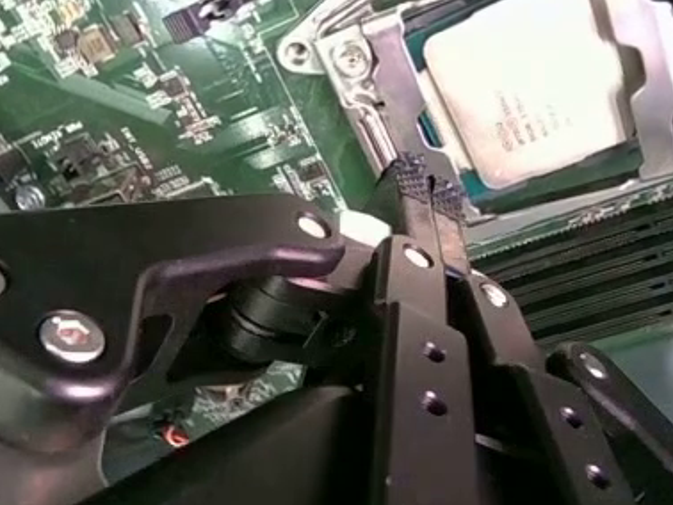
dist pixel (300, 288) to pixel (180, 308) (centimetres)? My estimate is 1.9 centimetres.
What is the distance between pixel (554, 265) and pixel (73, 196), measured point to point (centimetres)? Close to 13.3 centimetres.
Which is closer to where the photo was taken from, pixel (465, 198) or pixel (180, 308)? Pixel (180, 308), it seems.
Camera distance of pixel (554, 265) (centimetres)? Somewhere near 19.5 centimetres.
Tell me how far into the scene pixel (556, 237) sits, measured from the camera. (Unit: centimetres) 19.0 centimetres, roughly.
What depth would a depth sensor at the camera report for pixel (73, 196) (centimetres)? Roughly 19.4 centimetres from the viewpoint.
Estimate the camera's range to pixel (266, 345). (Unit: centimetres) Approximately 10.9 centimetres.
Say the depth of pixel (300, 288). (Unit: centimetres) It's roughly 10.7 centimetres from the lens.
